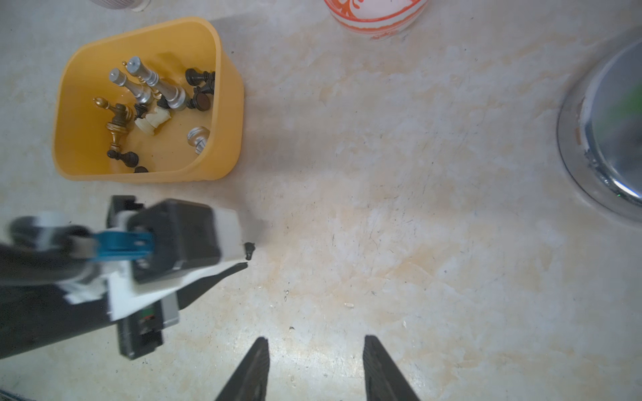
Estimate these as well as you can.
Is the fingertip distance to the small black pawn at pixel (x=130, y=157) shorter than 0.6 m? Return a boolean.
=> true
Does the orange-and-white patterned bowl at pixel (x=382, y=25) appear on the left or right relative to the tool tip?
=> That's right.
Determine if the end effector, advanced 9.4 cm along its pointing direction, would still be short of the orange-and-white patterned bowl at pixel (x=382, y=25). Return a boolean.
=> true
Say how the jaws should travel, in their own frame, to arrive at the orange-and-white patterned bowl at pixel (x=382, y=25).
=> Move the gripper 0.057 m to the right, 0.136 m up and 0.189 m forward.
